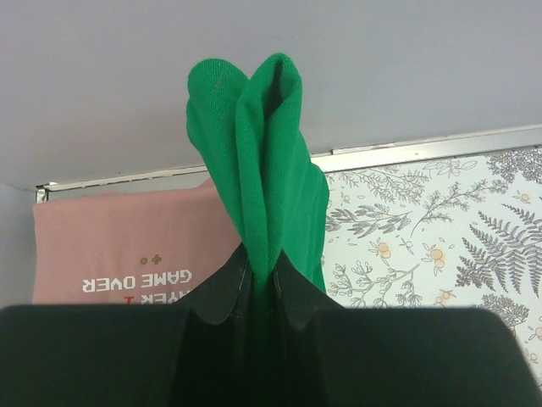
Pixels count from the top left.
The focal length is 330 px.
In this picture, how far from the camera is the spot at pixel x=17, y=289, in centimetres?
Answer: 37.5 cm
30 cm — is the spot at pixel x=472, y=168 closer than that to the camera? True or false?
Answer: False
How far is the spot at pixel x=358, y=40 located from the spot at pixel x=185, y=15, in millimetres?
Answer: 120 mm
